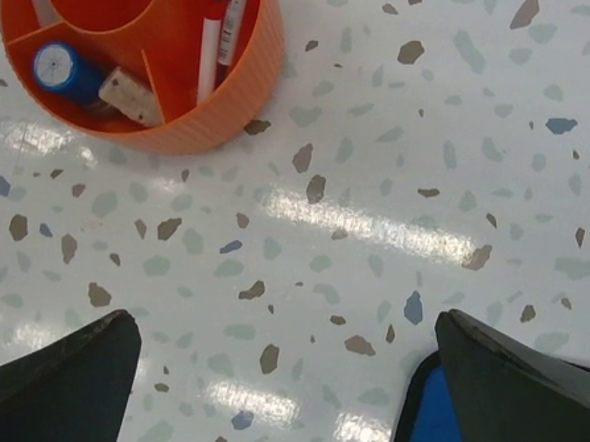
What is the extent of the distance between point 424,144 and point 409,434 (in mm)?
192

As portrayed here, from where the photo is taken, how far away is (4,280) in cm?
36.8

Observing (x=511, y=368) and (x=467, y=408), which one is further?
(x=467, y=408)

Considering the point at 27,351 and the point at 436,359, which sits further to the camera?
the point at 27,351

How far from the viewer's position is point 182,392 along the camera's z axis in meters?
0.351

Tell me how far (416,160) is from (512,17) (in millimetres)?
115

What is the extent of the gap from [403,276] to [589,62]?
0.187 m

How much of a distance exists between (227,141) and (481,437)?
28.5 cm

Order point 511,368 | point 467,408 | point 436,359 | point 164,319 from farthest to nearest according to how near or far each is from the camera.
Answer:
point 164,319, point 436,359, point 467,408, point 511,368

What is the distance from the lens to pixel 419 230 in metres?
0.348

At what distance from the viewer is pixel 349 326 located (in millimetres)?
346

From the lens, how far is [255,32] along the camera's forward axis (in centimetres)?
26.7

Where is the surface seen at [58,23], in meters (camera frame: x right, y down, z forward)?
(-0.125, -0.105, 0.279)

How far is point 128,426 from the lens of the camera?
1.154ft

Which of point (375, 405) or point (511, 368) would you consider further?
point (375, 405)

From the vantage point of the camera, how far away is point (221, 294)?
355mm

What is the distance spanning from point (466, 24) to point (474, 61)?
0.085 ft

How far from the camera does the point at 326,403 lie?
343 millimetres

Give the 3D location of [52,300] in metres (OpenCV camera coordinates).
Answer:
(-0.173, 0.056, 0.364)

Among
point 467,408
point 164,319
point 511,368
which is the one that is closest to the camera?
point 511,368

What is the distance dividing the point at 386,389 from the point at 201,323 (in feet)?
0.436

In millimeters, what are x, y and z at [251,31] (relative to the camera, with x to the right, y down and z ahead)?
(-24, -105, 293)

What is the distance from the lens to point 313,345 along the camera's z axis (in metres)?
0.347
